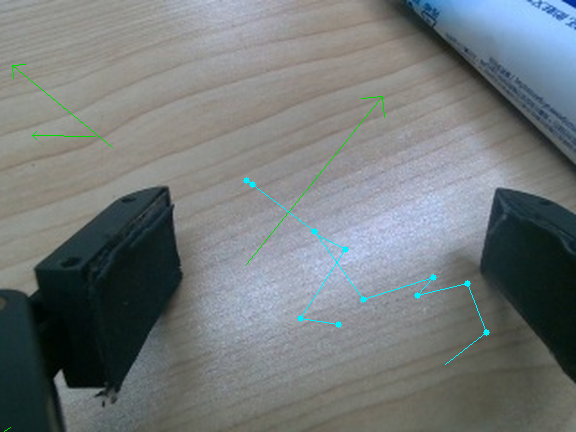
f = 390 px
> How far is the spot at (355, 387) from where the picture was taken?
92 mm
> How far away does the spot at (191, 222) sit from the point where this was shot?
111 mm
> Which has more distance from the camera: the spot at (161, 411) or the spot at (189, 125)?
the spot at (189, 125)
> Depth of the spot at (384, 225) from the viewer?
109 mm
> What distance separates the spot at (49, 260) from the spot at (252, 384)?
53 mm
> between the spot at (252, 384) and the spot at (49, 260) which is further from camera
the spot at (252, 384)
